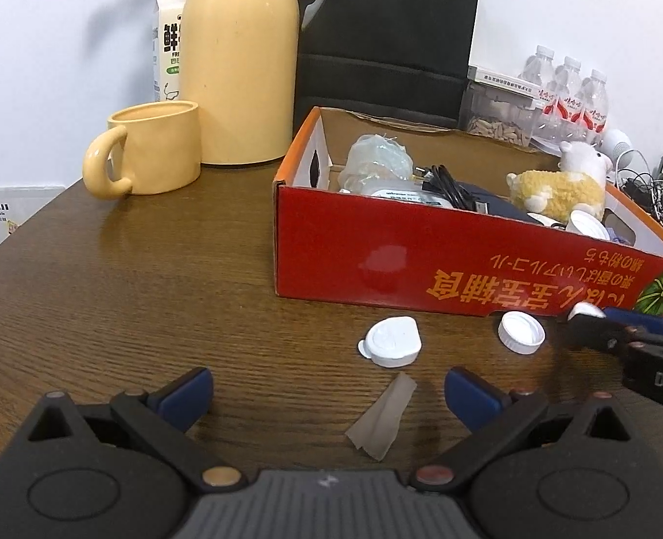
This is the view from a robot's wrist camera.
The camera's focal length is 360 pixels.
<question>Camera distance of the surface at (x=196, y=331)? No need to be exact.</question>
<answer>about 18 centimetres</answer>
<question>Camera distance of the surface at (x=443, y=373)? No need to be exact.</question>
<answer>about 18 centimetres</answer>
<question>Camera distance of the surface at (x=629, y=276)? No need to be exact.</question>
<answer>about 19 centimetres</answer>
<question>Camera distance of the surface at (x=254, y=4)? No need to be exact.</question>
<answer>about 29 centimetres</answer>
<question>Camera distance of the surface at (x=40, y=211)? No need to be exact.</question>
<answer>about 28 centimetres</answer>
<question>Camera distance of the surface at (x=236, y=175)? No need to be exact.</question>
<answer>about 37 centimetres</answer>
